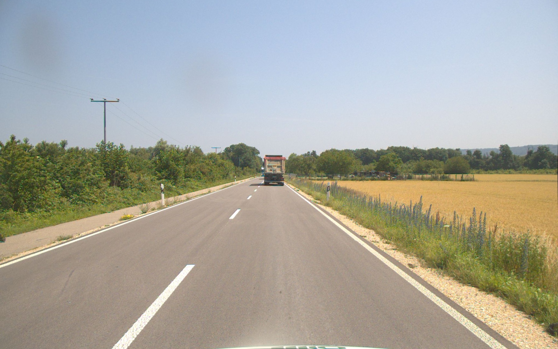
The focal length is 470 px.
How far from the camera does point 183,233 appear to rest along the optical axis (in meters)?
12.1

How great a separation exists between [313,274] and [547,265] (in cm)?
390

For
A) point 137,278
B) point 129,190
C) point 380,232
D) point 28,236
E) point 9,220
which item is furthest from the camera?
point 129,190

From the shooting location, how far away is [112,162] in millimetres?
32767

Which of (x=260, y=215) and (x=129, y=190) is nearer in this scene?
(x=260, y=215)

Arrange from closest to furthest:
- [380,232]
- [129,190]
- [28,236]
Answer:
1. [380,232]
2. [28,236]
3. [129,190]

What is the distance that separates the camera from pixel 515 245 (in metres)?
8.18

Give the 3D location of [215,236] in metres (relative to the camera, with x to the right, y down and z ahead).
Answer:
(-1.63, 1.49, 11.31)

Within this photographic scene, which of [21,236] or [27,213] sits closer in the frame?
[21,236]

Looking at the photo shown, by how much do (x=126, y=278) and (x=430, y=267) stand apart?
5074mm

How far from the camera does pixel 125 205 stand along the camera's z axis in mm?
26605

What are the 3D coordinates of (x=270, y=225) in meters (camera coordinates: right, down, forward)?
(-0.39, 1.52, 13.84)

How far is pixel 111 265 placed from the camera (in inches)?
313

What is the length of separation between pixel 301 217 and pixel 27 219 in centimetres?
1012

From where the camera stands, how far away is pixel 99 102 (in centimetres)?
6504

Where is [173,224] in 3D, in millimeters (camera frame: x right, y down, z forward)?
(-3461, 1569, 14754)

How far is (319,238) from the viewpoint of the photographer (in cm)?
1112

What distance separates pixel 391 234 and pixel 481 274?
4948 millimetres

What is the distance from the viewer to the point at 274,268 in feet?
24.7

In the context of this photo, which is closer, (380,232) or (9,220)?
(380,232)

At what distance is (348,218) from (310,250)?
25.6ft

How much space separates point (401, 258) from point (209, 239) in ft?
14.5

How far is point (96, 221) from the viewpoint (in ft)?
60.7
